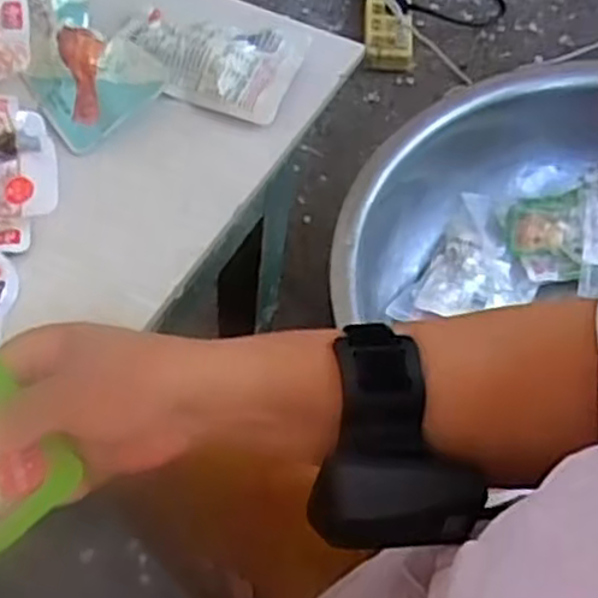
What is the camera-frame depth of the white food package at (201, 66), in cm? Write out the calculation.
Edge pixels: (119, 30), (293, 82)
True span across the view: about 12.5 cm
Span in pixels = sqrt((293 - 119)^2 + (82 - 30)^2) = 182 px
Focal length: about 820 px
Depth = focal length * true span / span in pixels = 820 * 12.5 / 182 = 56.3 cm
